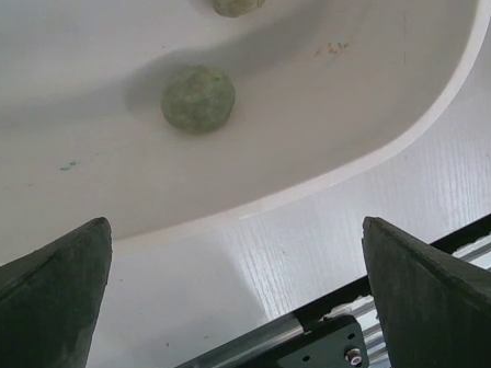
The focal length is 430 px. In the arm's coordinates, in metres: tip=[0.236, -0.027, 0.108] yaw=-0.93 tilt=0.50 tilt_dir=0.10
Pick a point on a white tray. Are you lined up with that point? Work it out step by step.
White tray: at (43, 26)
Where the gripper would land: (216, 190)
Gap right in the image ≈ -0.063 m
Gap up in the image ≈ 0.059 m
Image right, in the arm's axes = (cos(yaw), sin(yaw)) = (cos(-0.93), sin(-0.93)) = (0.598, -0.802)
Image up, in the arm's axes = (-sin(yaw), cos(yaw)) = (0.802, 0.598)
Move = gap right × image right + gap up × image up = -0.063 × (0.598, -0.802) + 0.059 × (0.802, 0.598) = (0.010, 0.086) m
Goal = tip + move = (0.236, -0.027) + (0.010, 0.086) = (0.246, 0.059) m
Length of the move = √(0.010² + 0.086²) = 0.087 m
Lined up (within 0.02 m)? 0.087 ≥ 0.02, so no
